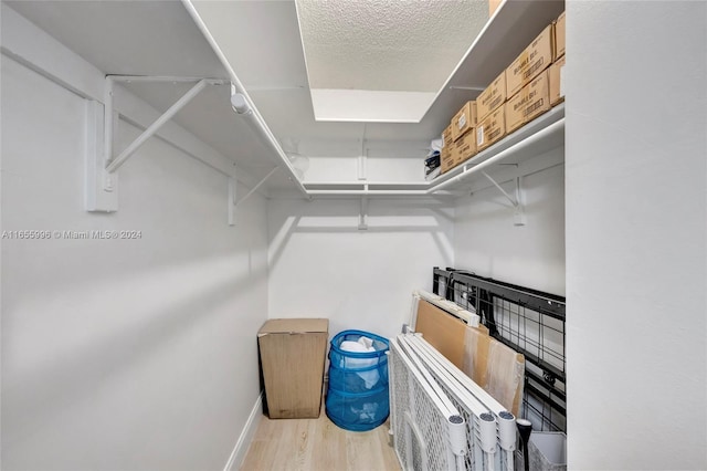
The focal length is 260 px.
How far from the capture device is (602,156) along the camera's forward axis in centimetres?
52

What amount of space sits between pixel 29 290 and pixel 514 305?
1736 mm

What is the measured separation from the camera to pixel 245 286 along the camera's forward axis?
65.8 inches

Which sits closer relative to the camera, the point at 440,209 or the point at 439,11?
the point at 439,11

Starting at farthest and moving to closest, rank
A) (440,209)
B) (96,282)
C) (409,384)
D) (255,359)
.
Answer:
(440,209) > (255,359) > (409,384) > (96,282)

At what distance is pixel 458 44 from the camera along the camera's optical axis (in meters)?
1.51

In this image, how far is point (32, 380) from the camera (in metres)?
0.53

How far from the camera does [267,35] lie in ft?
3.29

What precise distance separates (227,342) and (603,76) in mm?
1715

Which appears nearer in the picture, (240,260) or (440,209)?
(240,260)

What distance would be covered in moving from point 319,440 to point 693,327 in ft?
6.24

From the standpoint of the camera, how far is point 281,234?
217 cm

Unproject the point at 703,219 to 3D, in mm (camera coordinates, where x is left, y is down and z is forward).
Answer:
(-486, -22, 363)

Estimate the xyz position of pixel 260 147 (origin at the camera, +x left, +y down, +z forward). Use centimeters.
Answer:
(44, -41, 122)

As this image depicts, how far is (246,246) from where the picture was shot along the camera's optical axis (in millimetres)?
1699

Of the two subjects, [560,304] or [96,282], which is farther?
[560,304]

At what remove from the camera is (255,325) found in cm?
187

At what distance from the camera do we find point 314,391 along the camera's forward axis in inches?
73.7

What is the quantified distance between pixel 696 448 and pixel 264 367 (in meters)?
1.97

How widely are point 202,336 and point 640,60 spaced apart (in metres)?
1.56

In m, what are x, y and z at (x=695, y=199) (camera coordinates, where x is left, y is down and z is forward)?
(-0.49, -0.05, 0.37)

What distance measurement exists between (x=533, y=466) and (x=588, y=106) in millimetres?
1092

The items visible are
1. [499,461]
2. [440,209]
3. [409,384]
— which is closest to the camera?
[499,461]
